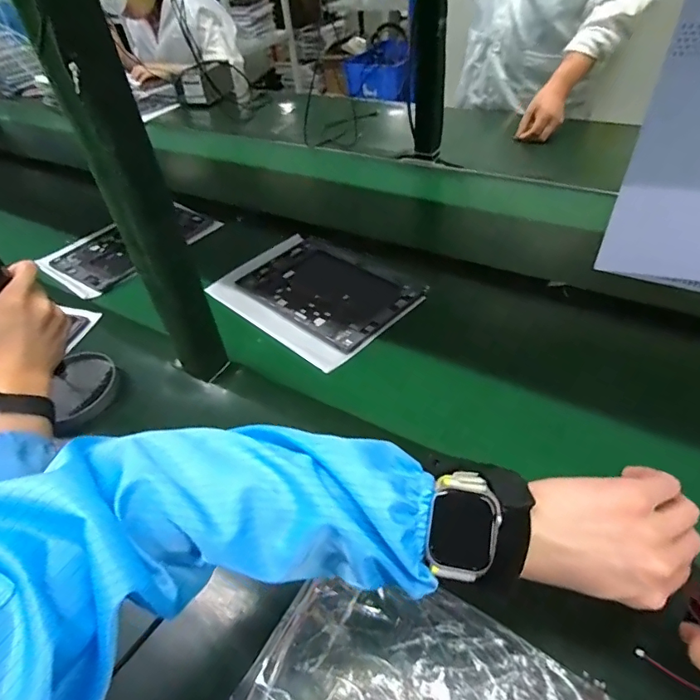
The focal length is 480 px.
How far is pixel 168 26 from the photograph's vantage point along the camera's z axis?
2.05m

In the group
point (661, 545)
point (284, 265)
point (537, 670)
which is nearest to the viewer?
point (661, 545)

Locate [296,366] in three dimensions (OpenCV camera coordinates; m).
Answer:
(-0.072, 0.022, 0.642)

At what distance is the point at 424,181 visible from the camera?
1.24 m

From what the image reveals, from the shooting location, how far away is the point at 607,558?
28.4 cm

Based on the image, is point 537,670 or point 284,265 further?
point 284,265

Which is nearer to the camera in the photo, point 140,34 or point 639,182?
point 639,182

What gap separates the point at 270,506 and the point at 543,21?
1308mm

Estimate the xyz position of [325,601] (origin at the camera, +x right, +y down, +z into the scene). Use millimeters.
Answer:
(-21, 215, 409)

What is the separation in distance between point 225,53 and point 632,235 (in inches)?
79.67

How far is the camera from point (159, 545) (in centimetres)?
26.5

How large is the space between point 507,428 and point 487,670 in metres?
0.31

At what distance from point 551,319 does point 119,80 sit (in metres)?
0.58

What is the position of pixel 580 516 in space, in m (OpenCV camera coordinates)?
(0.139, 0.100, 0.287)

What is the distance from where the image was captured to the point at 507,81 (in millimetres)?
1260

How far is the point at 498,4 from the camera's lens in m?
1.17

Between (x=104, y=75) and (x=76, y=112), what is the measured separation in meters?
0.04

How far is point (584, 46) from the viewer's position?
40.90 inches

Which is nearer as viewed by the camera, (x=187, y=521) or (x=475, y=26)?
(x=187, y=521)

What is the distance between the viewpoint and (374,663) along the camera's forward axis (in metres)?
0.37

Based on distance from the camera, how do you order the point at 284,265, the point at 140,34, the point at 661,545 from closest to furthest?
the point at 661,545 < the point at 284,265 < the point at 140,34

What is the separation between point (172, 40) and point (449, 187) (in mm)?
1649

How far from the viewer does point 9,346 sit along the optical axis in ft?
1.63
